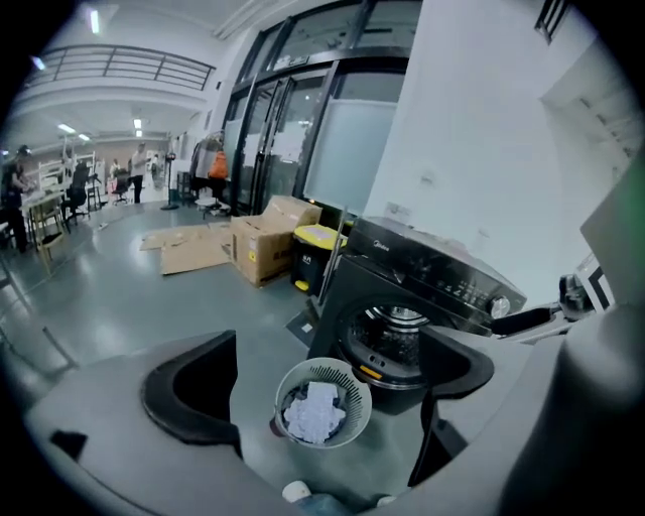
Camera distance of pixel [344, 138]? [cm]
About 141.8 centimetres from the camera.
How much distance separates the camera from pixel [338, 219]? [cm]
Its depth is about 183.0 centimetres.
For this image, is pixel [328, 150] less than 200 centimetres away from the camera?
Yes.
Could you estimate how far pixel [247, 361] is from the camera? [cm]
Depth: 69.6 centimetres.
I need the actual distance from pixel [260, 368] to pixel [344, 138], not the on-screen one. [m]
Roughly 2.113 metres.
